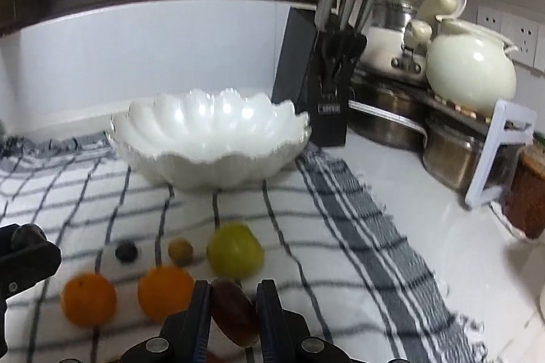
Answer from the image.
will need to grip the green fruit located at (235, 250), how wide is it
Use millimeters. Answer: 43 mm.
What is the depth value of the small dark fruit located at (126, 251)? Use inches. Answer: 10.4 in.
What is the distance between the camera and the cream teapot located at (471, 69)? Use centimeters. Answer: 27.0 cm.
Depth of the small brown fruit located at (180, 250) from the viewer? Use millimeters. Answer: 260 mm.
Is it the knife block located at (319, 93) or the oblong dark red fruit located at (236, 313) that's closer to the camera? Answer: The oblong dark red fruit.
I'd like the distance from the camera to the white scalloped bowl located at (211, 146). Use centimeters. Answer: 46.0 cm.
